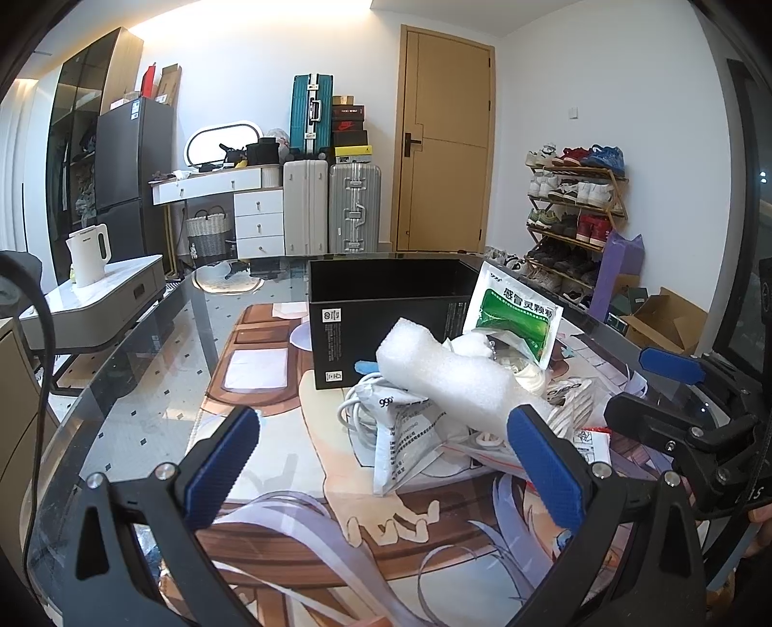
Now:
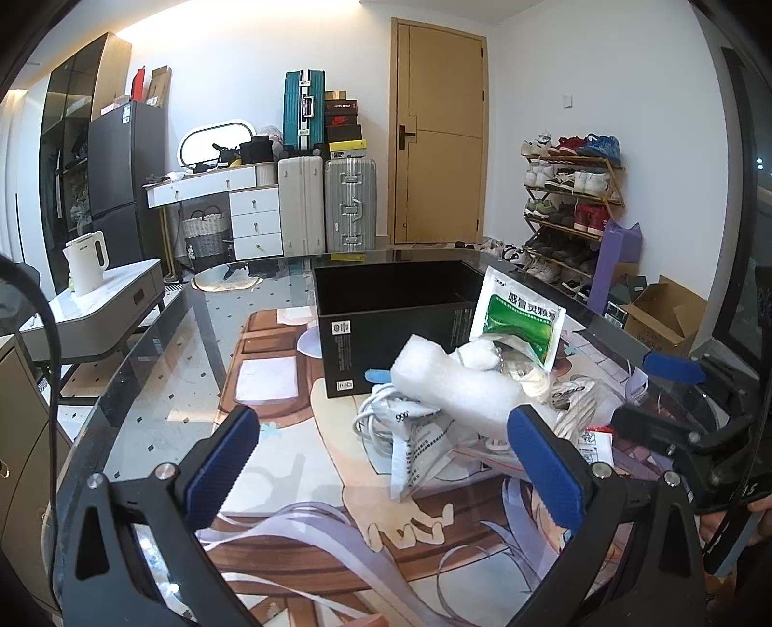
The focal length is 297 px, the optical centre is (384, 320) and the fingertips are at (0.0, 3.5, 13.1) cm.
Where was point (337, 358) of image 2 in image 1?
[326, 347]
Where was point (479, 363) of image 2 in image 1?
[470, 351]
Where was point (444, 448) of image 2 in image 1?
[432, 442]
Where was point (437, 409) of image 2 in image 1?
[425, 398]
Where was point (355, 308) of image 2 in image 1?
[347, 297]
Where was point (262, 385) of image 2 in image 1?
[251, 375]
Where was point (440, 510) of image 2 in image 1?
[425, 507]
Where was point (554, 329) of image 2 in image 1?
[550, 327]
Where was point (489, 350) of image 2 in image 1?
[482, 343]
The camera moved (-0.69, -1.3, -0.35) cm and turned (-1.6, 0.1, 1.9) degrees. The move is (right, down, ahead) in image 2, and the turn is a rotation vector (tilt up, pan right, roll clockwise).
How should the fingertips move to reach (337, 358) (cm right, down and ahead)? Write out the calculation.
Same point in image 1: (326, 347)
Lens distortion: small
Without the rotation = (326, 347) rotated by (1.6, -0.1, -1.9) degrees = (326, 341)
Parallax in y = 341 − 358 = -17 px
Pixels from centre = 341 − 320 = 21 px
Depth = (focal length × move down − pixels from centre × move ahead) / parallax = (297 × (-1.3) − 21 × (-0.35)) / (-17) = (-386.1 − (-7.35)) / (-17) = -378.75 / (-17) = 22.3 cm
Right of the camera = (x − centre x) × depth / focal length = (337 − 384) × 22.3 / 297 = -3.5 cm
Down from the camera = (y − centre y) × depth / focal length = (358 − 320) × 22.3 / 297 = 2.9 cm
From the fingertips = (right, down, depth) − fingertips = (-3.5, 2.9, 22.3) − (0.0, 3.5, 13.1) = (-3.5, -0.6, 9.2) cm
Between the fingers? no
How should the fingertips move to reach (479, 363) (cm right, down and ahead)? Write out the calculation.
Same point in image 1: (470, 351)
Lens distortion: too large to triangulate
Estimated depth ≈ 19.2 cm
Right of the camera ≈ 6.4 cm
Down from the camera ≈ 2.9 cm
From the fingertips = (right, down, depth) − fingertips = (6.4, 2.9, 19.2) − (0.0, 3.5, 13.1) = (6.4, -0.6, 6.1) cm
Between the fingers? no
